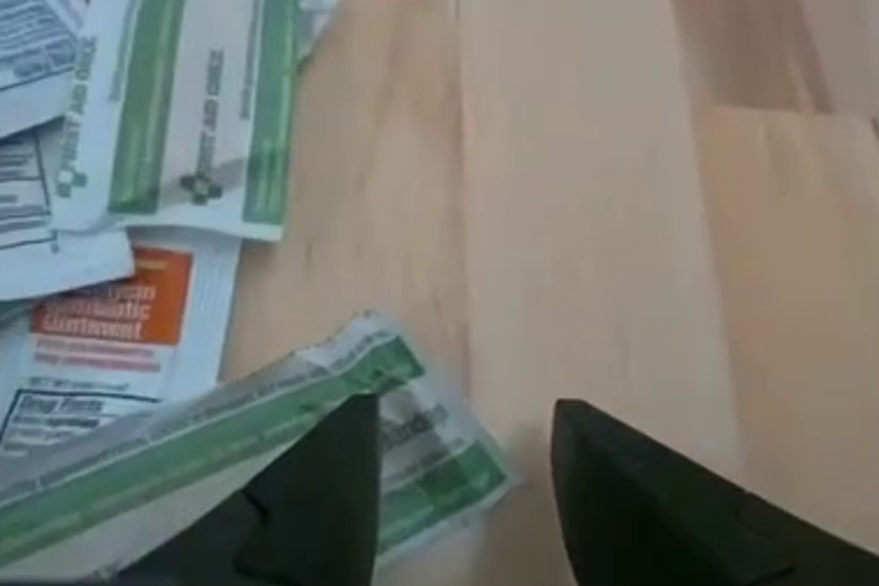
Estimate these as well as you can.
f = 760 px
<question>aim check on the green-striped packet @ x=186, y=72, tolerance 3 centimeters
Yes or no?</question>
<answer>No.</answer>
<question>How far forward along the gripper's pointing direction does the green-striped packet @ x=186, y=72 sit relative to the gripper's fingertips?</question>
<answer>Still 3.2 centimeters.</answer>
